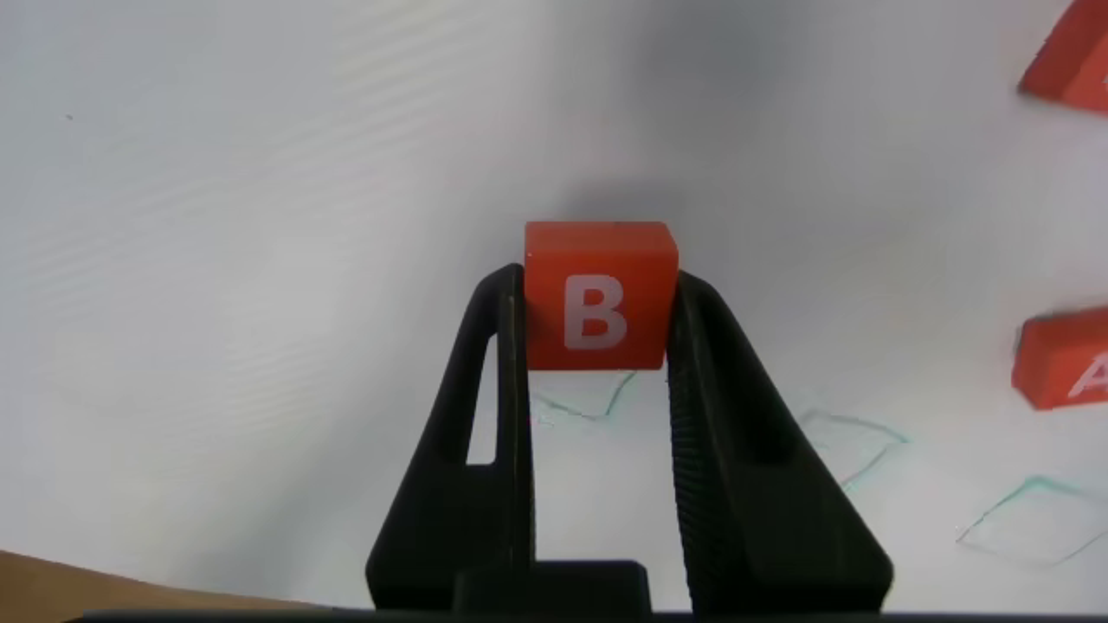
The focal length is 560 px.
Q: Let's figure out how wide the block near (x=598, y=265) is. (Unit: cm) Digits only.
A: 3.0
